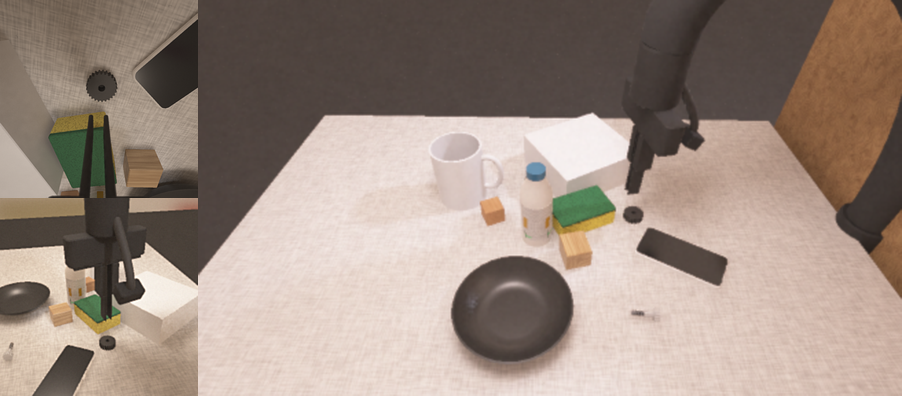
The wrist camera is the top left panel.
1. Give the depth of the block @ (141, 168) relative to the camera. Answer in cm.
About 18.4 cm
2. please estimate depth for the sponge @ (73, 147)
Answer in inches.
About 6.4 in
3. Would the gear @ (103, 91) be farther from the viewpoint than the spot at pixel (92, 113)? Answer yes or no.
No
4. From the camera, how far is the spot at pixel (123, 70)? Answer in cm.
About 15.5 cm
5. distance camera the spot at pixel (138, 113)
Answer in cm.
About 18.3 cm
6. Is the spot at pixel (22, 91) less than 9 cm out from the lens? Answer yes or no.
No
